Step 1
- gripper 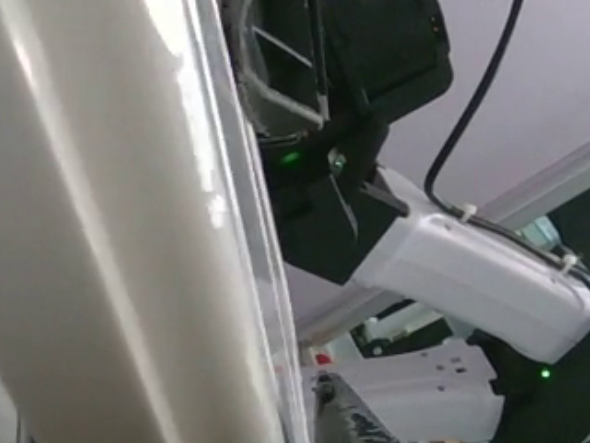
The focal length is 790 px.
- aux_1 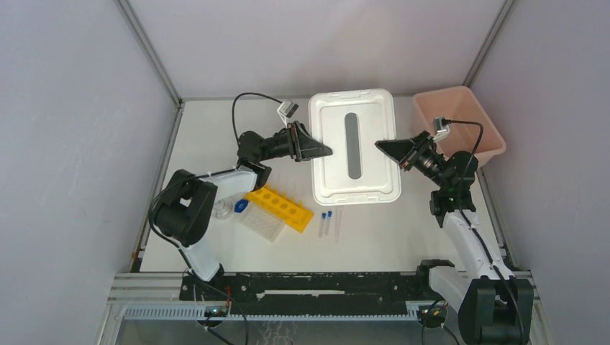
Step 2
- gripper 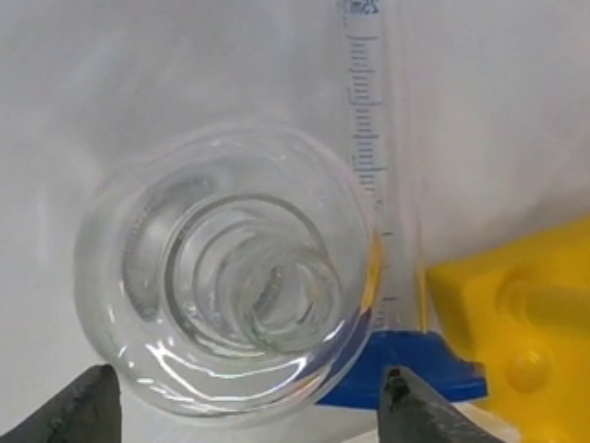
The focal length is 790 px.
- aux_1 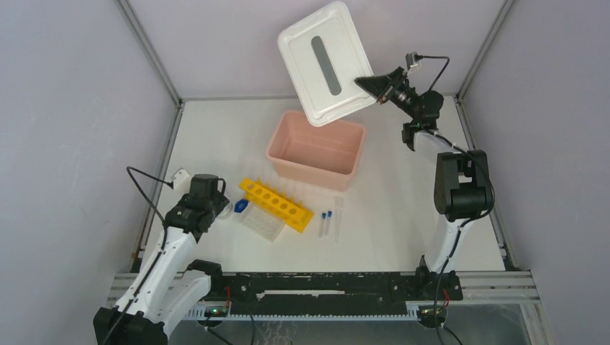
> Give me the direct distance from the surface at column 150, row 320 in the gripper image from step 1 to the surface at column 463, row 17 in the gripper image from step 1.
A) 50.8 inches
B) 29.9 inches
B
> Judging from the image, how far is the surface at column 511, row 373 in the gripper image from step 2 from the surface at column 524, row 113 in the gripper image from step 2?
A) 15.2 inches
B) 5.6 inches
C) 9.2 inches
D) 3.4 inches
D
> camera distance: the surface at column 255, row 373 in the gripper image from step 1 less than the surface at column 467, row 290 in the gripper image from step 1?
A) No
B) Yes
B
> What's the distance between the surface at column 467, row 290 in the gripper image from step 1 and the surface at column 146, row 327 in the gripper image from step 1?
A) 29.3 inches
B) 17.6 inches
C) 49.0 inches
B
